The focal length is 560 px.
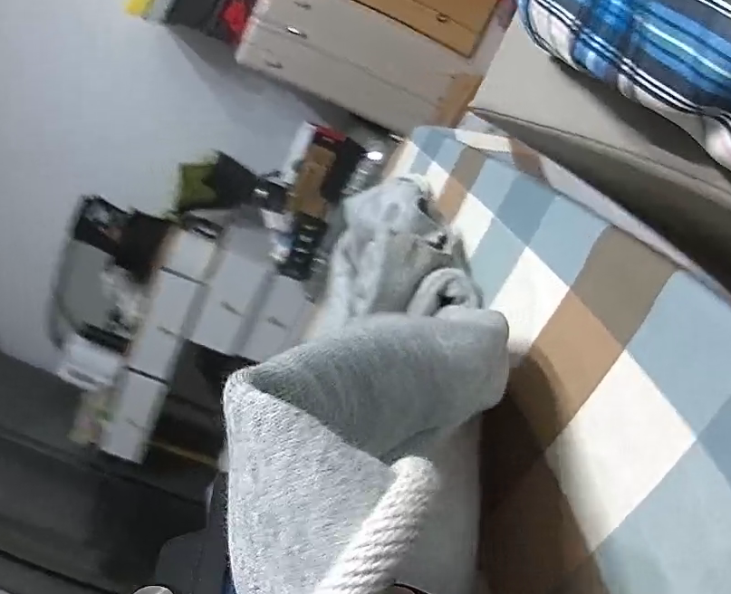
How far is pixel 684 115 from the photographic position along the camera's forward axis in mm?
157

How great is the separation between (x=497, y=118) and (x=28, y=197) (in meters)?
2.101

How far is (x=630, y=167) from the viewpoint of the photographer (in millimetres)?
226

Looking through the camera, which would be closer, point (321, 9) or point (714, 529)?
point (714, 529)

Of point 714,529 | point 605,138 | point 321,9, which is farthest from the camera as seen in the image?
point 321,9

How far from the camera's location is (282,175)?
1823mm

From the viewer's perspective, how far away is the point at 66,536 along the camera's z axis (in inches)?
83.44

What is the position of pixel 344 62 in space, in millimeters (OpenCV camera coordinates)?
(-40, -660, 1483)

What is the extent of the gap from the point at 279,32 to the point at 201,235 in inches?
27.64

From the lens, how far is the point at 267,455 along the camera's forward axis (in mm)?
97

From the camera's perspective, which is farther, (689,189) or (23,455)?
(23,455)

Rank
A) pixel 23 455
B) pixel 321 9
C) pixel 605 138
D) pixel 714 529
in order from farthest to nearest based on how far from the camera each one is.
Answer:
pixel 23 455, pixel 321 9, pixel 605 138, pixel 714 529

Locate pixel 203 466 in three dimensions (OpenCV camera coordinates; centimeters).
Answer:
(-64.7, 68.9, 212.4)

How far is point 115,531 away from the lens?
211.9 centimetres

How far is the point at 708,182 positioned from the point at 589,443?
12.8 cm

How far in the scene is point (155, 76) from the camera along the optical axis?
1807 mm

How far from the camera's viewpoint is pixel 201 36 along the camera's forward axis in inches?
69.90

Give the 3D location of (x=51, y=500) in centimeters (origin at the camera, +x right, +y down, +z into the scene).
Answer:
(-132.9, 86.9, 200.7)

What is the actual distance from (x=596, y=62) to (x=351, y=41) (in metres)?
1.419

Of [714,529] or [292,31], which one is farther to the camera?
[292,31]

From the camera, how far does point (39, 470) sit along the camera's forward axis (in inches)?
75.69

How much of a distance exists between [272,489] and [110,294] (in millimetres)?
2011

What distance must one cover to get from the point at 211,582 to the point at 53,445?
2.216 meters
